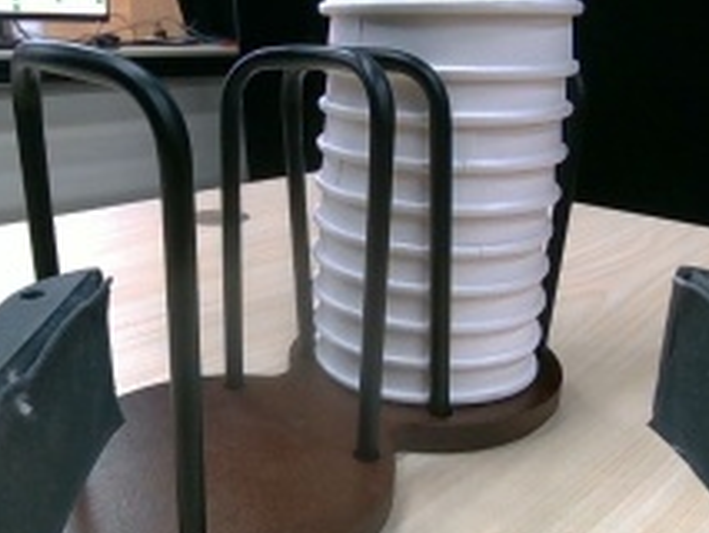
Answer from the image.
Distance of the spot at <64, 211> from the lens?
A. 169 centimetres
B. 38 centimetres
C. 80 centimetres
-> A.
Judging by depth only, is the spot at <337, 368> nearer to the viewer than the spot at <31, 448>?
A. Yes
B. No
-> B.
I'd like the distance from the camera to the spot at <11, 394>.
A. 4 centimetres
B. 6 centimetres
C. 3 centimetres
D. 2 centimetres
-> B.
